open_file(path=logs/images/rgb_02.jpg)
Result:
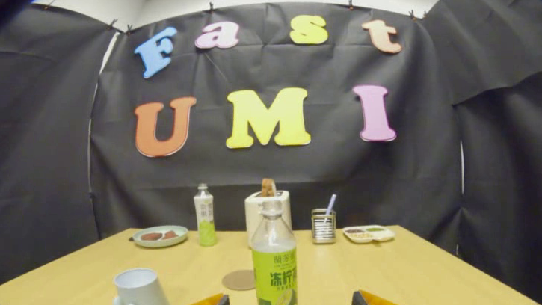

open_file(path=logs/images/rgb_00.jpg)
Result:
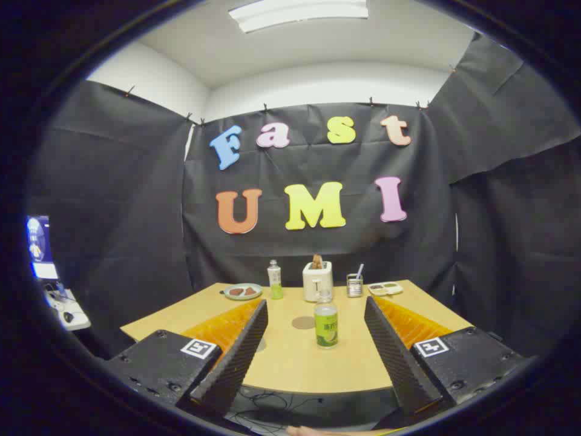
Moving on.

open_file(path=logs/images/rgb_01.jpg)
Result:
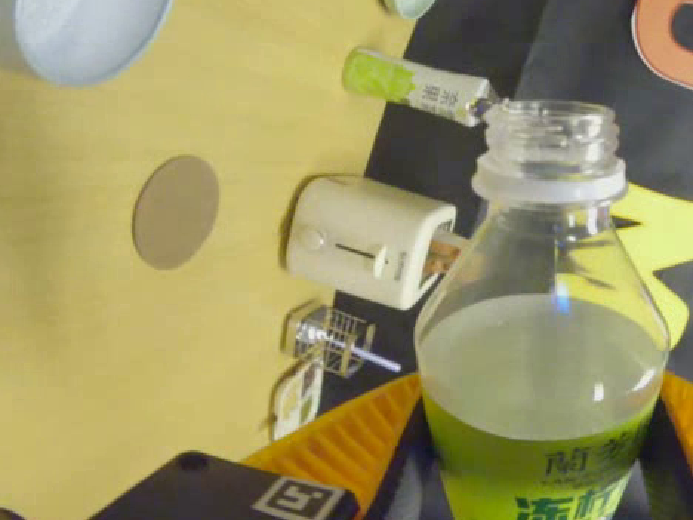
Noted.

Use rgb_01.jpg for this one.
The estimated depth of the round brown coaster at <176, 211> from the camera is 44.8 cm.
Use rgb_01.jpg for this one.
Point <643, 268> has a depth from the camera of 73.5 cm.
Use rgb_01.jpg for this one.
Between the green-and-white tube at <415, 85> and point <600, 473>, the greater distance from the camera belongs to the green-and-white tube at <415, 85>.
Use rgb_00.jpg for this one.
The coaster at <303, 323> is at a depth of 59.3 cm.
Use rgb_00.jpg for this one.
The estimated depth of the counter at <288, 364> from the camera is 35.0 cm.
